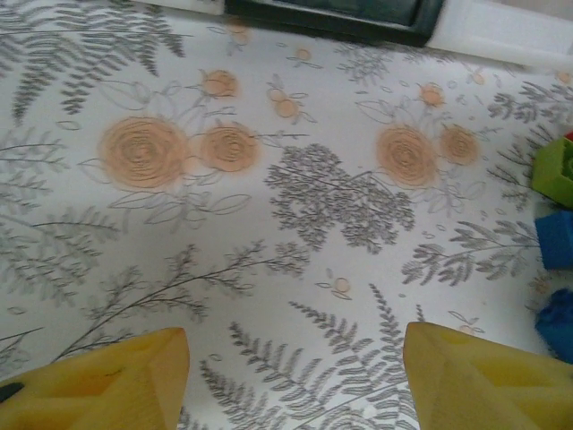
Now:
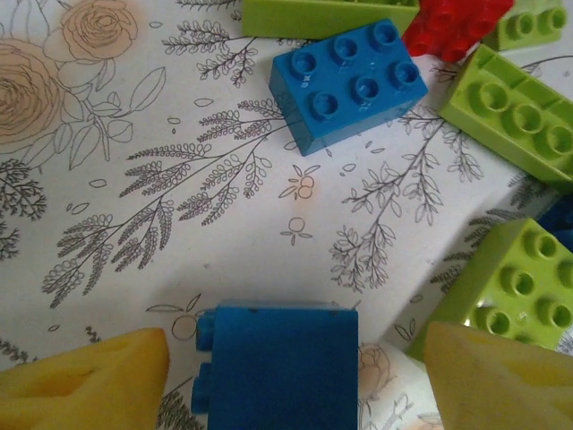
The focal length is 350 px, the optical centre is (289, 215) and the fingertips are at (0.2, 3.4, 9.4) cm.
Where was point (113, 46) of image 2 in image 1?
[462, 158]
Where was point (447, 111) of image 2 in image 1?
out of view
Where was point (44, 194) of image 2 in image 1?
[414, 219]
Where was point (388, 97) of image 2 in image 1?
out of view
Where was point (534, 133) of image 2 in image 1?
out of view
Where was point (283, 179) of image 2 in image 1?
[532, 275]
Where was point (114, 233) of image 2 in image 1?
[443, 259]
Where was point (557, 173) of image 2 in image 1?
out of view
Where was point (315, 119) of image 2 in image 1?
out of view
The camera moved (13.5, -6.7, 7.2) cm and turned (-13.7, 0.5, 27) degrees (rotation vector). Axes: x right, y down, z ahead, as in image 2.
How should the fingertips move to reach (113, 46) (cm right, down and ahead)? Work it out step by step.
In image 1: (462, 158)
Lens distortion: small
With the camera's turn undone = (462, 158) rotated by (13.7, -0.5, -27) degrees = (406, -11)
Shift in x = 406 − 113 = 293 px
Pixels from centre = 406 − 289 = 117 px
Depth = (focal length × move right − pixels from centre × move ahead) / shift = (350 × 13.5 − 117 × 7.2) / 293 = (4725 − 842.4) / 293 = 3882.6 / 293 = 13.3 cm
Right of the camera = (x − centre x) × depth / focal length = (113 − 289) × 13.3 / 350 = -6.7 cm
Down from the camera = (y − centre y) × depth / focal length = (46 − 215) × 13.3 / 350 = -6.4 cm
From the fingertips = (right, down, depth) − fingertips = (-6.7, -6.4, 13.3) − (0.2, 3.4, 9.4) = (-6.9, -9.8, 3.9) cm
If I closed now, would that point be between the fingertips? no
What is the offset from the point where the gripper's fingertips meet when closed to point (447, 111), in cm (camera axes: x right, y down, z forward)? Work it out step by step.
In image 1: out of view, so can't triangulate
Depth by eye ≈ 13.4 cm
Right of the camera = (x − centre x) × depth / focal length = (447 − 289) × 13.4 / 350 = 6.0 cm
Down from the camera = (y − centre y) × depth / focal length = (111 − 215) × 13.4 / 350 = -4.0 cm
From the fingertips = (right, down, depth) − fingertips = (6.0, -4.0, 13.4) − (0.2, 3.4, 9.4) = (5.8, -7.4, 4.0) cm
If I closed now, would that point be between the fingertips? no
